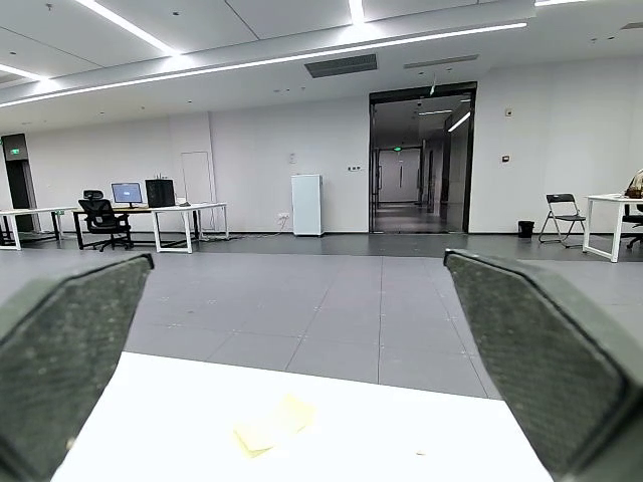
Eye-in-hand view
### Tell me the distance from the viewpoint to the spot at pixel x=448, y=423. Measure in centimeters.
35.4 centimeters

### Please give distance of the spot at pixel x=430, y=458 from the yellow paper scrap seen at x=272, y=427. Measure in centimeters.
17.1 centimeters

### What's the distance to the yellow paper scrap seen at x=272, y=427 from the camera position (centimeters)?
34.8 centimeters

### Camera-to-spot at pixel x=521, y=350 range (centimeters)?
7.2 centimeters

### is the camera less than 4 centimeters away from the spot at pixel x=624, y=341
Answer yes or no.
no

### the spot at pixel x=582, y=327 vs the spot at pixel x=227, y=434, which is further away
the spot at pixel x=227, y=434

### Is the spot at pixel x=416, y=400 more distant from the camera than 30 centimeters? Answer yes or no.
yes

### How long would a straight line from the spot at pixel x=416, y=400 to the spot at pixel x=582, y=327 be (centimeters)?
38.2 centimeters

